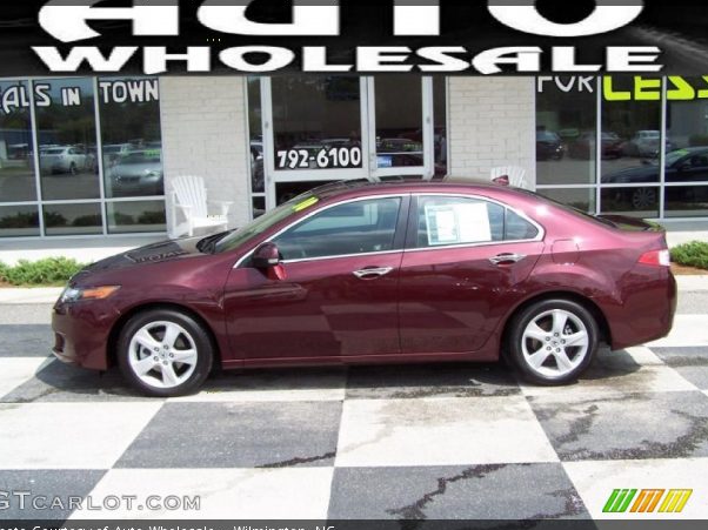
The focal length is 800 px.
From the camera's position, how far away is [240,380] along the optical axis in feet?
20.4

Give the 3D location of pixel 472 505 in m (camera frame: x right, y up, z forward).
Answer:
(0.60, -1.22, 4.05)

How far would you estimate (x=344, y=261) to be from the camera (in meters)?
5.64

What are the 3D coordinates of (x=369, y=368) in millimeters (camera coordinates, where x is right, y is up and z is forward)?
(128, -836, 6426)

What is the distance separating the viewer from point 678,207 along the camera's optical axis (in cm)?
1310

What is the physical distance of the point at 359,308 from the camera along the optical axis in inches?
220

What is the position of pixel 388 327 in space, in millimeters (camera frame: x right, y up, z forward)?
(245, -441, 5633)

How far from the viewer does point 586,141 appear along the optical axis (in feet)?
42.0

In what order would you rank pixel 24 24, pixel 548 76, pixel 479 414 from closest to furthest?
pixel 479 414 → pixel 24 24 → pixel 548 76

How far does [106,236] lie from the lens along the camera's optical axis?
12766mm

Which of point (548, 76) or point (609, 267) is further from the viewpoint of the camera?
point (548, 76)

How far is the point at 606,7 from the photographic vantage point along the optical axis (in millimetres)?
9660

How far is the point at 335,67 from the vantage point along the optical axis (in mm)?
9724

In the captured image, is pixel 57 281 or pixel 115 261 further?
pixel 57 281

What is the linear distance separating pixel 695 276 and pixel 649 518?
5.97 m

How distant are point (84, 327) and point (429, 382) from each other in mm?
2572

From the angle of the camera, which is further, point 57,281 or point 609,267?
point 57,281

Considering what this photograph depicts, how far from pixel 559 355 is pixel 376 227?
1605 mm

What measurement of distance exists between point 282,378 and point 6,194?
339 inches

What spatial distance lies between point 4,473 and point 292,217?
253cm

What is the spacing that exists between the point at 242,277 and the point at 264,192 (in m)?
6.76

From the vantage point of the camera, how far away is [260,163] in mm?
12203

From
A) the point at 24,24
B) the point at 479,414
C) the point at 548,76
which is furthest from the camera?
the point at 548,76
